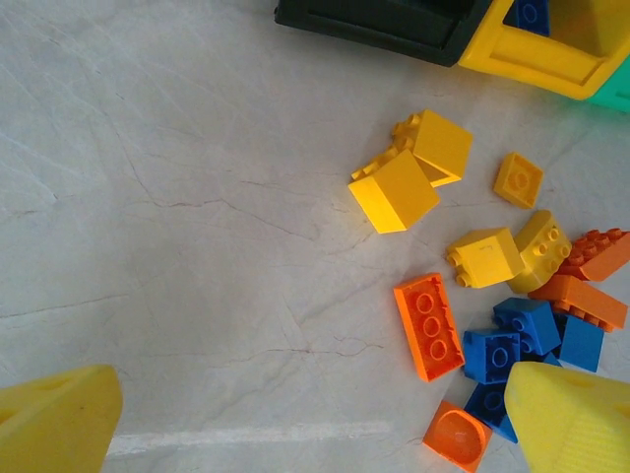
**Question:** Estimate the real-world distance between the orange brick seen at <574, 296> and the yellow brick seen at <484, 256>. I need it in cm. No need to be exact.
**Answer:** about 8 cm

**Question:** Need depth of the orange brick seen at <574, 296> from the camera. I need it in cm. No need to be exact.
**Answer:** about 27 cm

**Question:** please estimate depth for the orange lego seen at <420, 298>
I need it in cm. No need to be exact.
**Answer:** about 25 cm

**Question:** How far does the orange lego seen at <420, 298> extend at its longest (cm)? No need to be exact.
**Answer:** about 7 cm

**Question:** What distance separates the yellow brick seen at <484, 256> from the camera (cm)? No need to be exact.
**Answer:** about 25 cm

